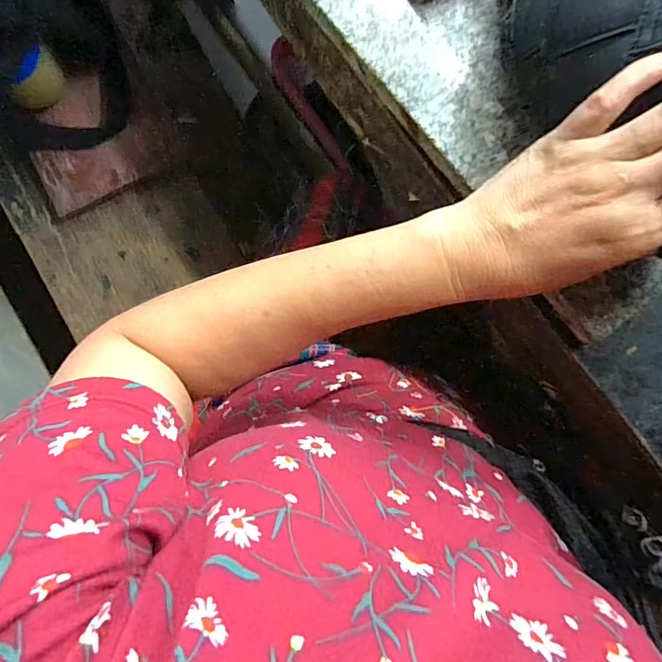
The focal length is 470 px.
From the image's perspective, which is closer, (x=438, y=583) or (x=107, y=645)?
(x=107, y=645)

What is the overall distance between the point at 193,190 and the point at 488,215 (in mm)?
421

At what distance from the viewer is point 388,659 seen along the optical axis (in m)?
0.176

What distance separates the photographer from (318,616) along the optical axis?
0.606 feet

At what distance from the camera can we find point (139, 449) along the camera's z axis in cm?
20.9

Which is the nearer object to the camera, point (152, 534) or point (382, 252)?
point (152, 534)

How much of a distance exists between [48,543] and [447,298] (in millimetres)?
213

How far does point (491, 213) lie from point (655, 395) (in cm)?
20.0

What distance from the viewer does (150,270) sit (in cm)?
57.5

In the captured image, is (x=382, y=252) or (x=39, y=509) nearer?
(x=39, y=509)

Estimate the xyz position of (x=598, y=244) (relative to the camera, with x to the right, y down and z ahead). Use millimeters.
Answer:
(127, -45, 243)

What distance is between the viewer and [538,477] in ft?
1.339

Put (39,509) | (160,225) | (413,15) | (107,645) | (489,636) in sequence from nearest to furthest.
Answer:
1. (107,645)
2. (39,509)
3. (489,636)
4. (413,15)
5. (160,225)

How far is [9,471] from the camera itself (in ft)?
0.595

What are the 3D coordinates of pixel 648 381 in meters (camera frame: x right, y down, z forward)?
(0.215, 0.030, 0.361)

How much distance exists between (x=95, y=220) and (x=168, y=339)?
1.261 feet

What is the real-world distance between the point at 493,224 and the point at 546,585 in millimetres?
182

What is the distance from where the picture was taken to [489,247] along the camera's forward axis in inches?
10.05

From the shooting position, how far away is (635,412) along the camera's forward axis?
35.9 cm

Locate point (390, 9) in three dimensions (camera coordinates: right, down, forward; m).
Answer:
(0.041, -0.231, 0.318)

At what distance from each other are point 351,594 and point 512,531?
12.2cm

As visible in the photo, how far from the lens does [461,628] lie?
212mm

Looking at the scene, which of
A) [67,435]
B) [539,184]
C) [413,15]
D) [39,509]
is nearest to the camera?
[39,509]
